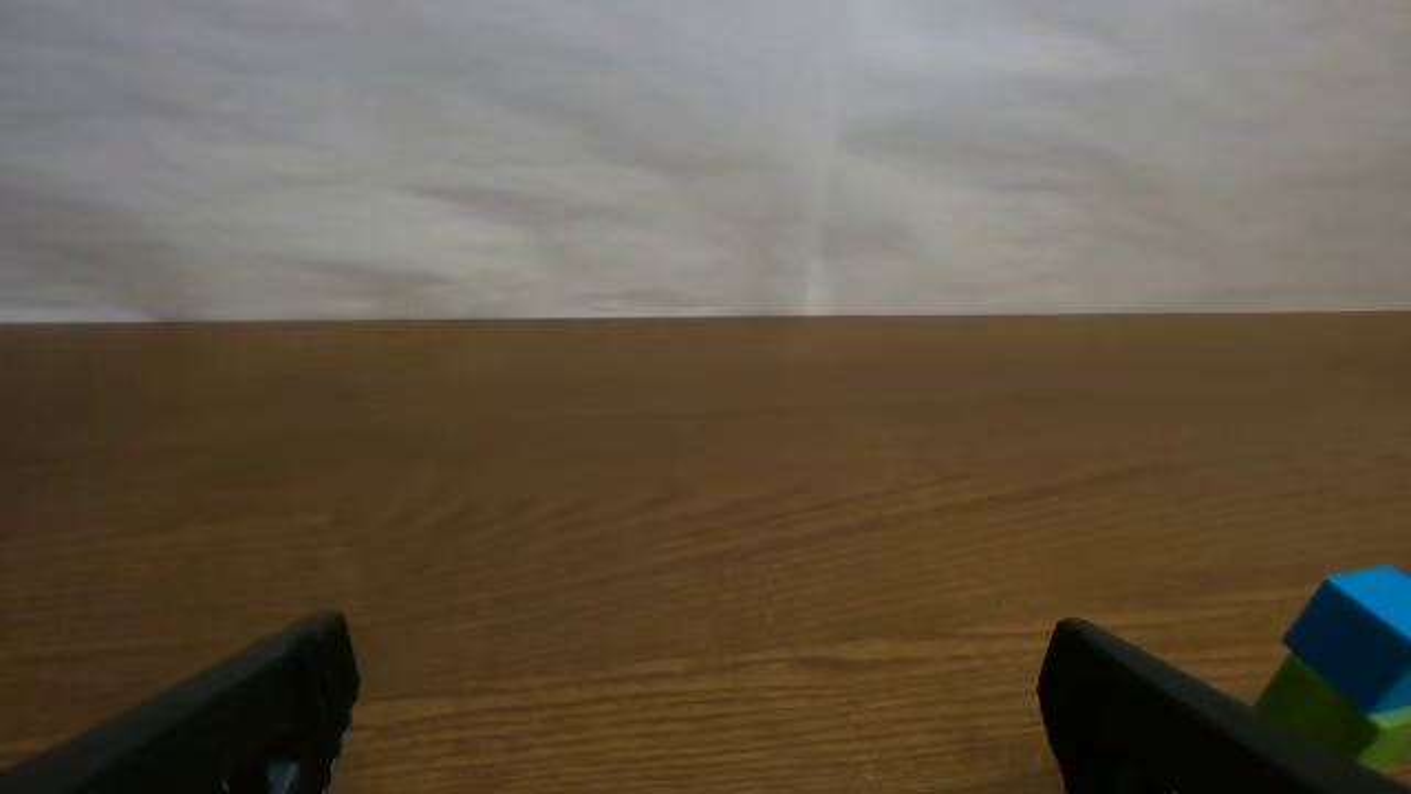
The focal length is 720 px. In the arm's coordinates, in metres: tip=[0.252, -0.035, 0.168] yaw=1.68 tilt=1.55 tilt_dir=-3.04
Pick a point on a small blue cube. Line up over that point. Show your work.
Small blue cube: at (1350, 636)
Where the gripper would land: below the image
Offset right in the image ≈ 0.197 m
Offset up in the image ≈ 0.098 m
Image right, in the arm's axes = (cos(yaw), sin(yaw)) = (cos(1.68), sin(1.68)) = (-0.109, 0.994)
Image up, in the arm's axes = (-sin(yaw), cos(yaw)) = (-0.994, -0.109)
Move = offset right * image right + offset up * image up = 0.197 * (-0.109, 0.994) + 0.098 * (-0.994, -0.109) = (-0.119, 0.185) m
Goal = tip + move = (0.252, -0.035) + (-0.119, 0.185) = (0.133, 0.150) m
Length of the move = sqrt((-0.119)^2 + 0.185^2) = 0.220 m
Lined up to begin with (within 0.02 m)? 0.220 >= 0.02, so no
